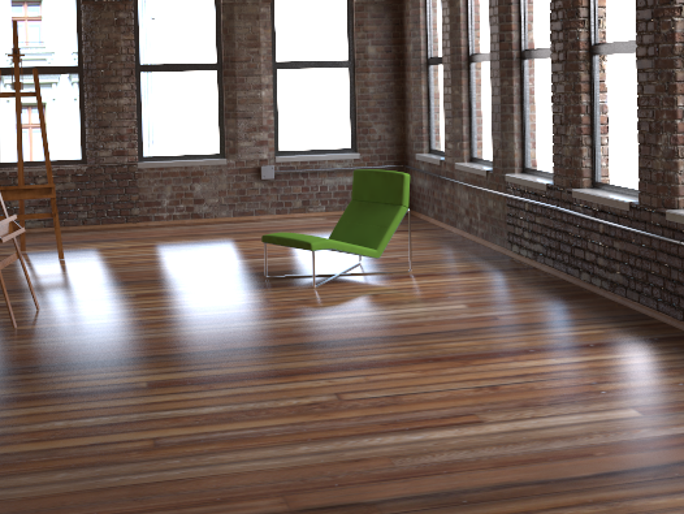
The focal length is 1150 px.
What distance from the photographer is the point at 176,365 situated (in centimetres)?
647

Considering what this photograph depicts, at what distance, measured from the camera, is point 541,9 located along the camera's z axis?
9.16 metres

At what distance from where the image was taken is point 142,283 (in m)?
9.10

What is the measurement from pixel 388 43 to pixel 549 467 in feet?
29.3

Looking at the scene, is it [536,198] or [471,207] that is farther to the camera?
[471,207]

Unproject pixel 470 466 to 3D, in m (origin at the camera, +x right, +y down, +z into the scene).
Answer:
(0.51, 0.82, 4.64)

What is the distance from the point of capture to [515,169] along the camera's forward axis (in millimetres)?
9752

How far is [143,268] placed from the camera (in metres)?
9.79

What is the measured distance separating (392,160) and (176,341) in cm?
647

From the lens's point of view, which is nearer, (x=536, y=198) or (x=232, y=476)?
(x=232, y=476)

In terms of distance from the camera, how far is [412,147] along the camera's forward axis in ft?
41.9

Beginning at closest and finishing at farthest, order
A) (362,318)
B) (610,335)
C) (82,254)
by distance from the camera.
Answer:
1. (610,335)
2. (362,318)
3. (82,254)

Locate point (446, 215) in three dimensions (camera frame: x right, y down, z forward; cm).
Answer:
(106, -42, 1162)

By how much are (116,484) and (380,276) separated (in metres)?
4.57

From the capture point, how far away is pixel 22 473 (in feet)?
15.8

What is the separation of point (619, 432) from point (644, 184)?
2.61 meters

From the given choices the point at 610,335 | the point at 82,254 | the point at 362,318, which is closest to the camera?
the point at 610,335

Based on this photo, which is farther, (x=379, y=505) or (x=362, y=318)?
(x=362, y=318)

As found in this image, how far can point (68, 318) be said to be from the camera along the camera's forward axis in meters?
7.86

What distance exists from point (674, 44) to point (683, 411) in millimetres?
2558

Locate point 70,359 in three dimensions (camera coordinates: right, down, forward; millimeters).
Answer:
(-1509, 561, 6692)

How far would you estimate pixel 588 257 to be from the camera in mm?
8134

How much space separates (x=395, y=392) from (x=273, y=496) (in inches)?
56.2
